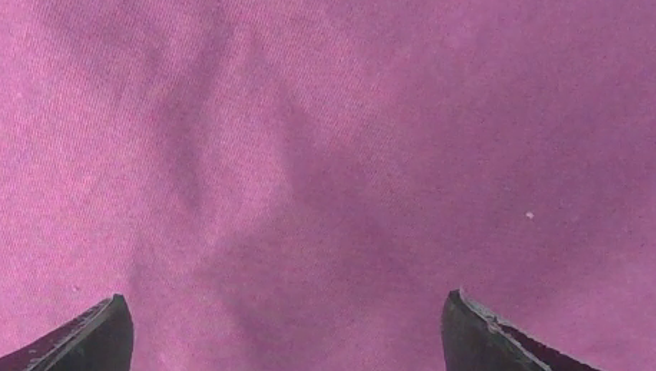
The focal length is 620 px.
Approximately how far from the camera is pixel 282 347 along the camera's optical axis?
18.7cm

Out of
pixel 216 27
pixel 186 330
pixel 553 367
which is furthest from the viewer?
pixel 186 330

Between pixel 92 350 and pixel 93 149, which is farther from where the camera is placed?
pixel 93 149

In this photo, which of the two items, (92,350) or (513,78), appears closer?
(92,350)

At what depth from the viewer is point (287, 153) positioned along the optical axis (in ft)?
0.564

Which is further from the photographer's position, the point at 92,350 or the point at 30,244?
the point at 30,244

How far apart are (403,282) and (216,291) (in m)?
0.055

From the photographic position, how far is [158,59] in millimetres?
163

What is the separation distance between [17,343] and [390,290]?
0.374ft

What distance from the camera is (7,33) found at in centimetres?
15.8

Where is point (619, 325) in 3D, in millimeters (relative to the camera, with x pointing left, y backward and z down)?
(-90, -194, 44)

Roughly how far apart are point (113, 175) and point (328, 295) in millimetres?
71

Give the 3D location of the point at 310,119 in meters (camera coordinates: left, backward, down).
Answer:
(0.005, -0.170, -0.017)

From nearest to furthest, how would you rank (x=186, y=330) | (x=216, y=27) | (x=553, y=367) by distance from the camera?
(x=553, y=367) → (x=216, y=27) → (x=186, y=330)

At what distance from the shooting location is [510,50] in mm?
170

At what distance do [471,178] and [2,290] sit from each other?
0.140m

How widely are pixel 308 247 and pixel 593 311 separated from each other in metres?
0.091

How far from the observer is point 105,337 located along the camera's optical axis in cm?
12.1

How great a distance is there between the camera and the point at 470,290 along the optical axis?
187 mm

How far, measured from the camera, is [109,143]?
167 mm

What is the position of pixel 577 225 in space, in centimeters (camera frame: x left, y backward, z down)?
(-7.3, -18.4, 1.2)

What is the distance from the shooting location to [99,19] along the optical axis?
0.159 meters

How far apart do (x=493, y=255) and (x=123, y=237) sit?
10.8 centimetres
